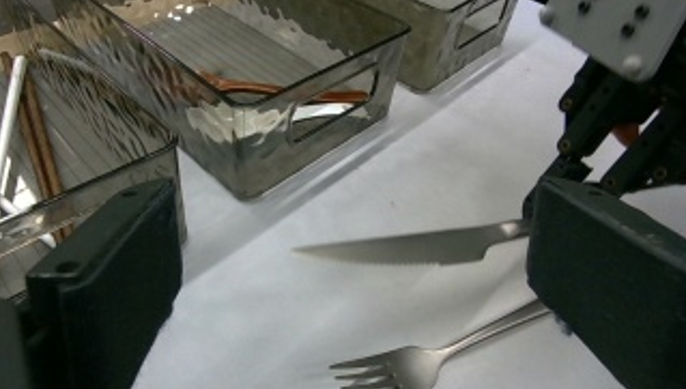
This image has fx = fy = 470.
farther object (point (188, 383) | point (179, 13)) = point (179, 13)
farther object (point (499, 312) | point (474, 183)) = point (474, 183)
farther object (point (508, 211) | point (575, 168)) = point (508, 211)
point (499, 312) to point (188, 383) dist = 16.7 cm
point (241, 132) depth = 25.1 cm
Euclidean point (241, 132)–point (474, 183) = 17.0 cm
